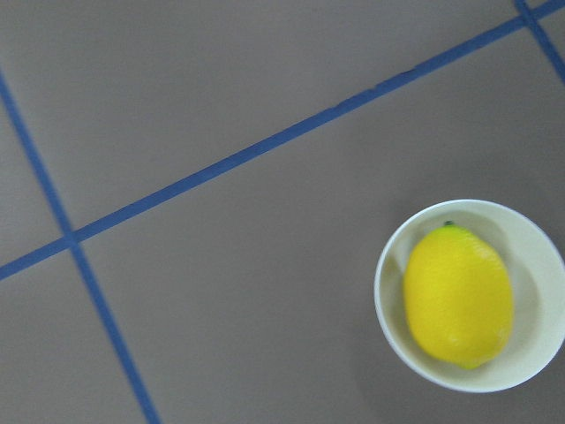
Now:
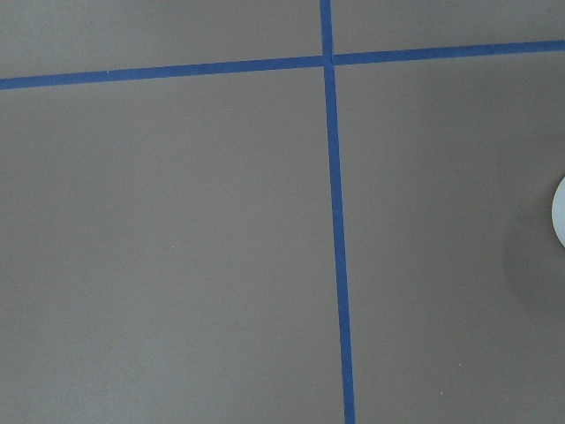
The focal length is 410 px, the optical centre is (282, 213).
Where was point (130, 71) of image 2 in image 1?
out of view
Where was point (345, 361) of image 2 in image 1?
out of view
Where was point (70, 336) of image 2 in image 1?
out of view
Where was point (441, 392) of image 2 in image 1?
out of view
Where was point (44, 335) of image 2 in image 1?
out of view
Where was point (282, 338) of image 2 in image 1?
out of view
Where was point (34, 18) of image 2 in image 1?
out of view
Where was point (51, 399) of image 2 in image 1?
out of view
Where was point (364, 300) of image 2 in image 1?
out of view
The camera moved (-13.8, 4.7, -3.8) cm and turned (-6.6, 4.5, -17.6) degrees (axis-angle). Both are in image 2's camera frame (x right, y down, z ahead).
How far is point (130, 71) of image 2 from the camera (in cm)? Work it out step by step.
In image 1: out of view, so can't triangulate
Estimated depth ≈ 38.6 cm
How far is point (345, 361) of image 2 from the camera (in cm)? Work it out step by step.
In image 1: out of view, so can't triangulate
Estimated depth ≈ 39.2 cm
